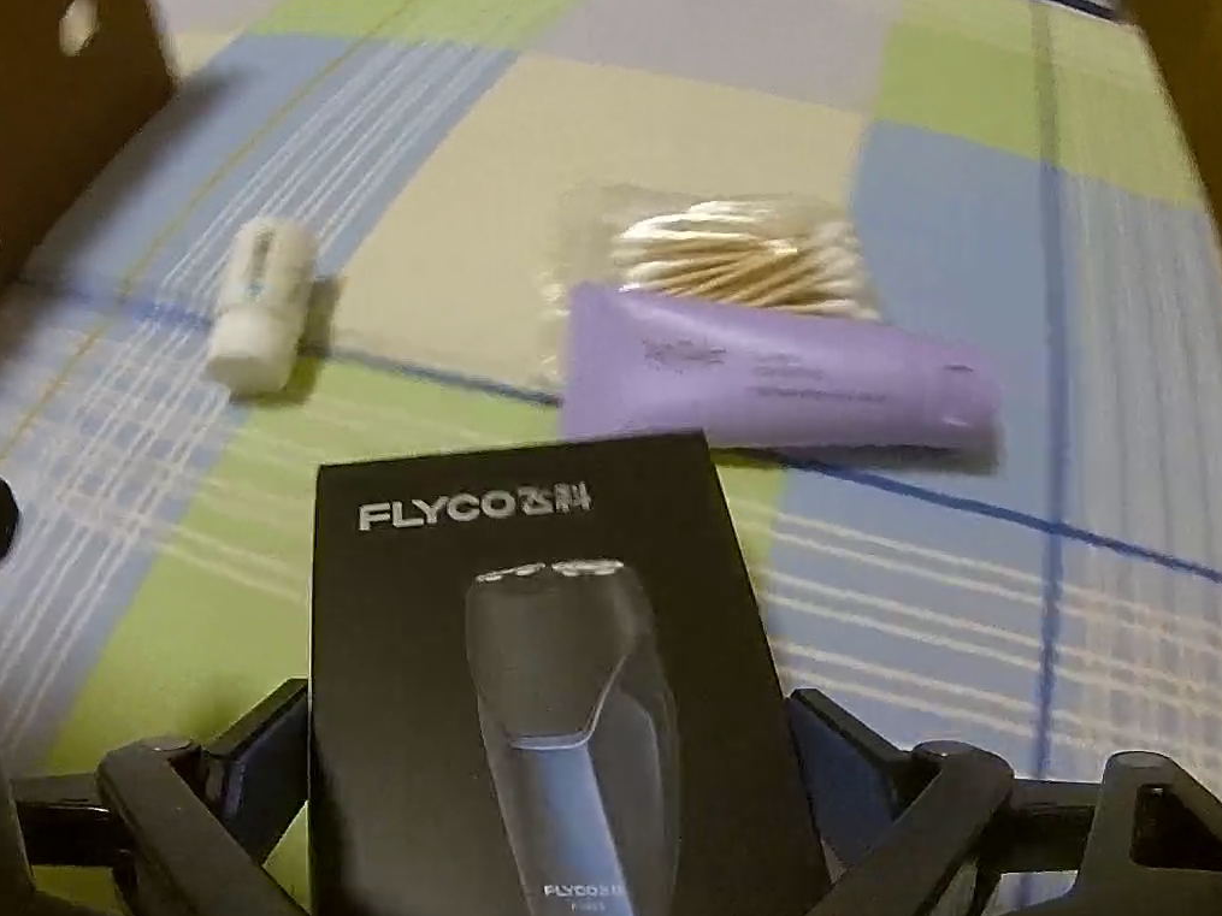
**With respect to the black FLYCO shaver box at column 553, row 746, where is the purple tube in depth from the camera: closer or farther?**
Farther

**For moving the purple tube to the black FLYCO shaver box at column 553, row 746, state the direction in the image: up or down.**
Down

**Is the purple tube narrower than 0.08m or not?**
Yes

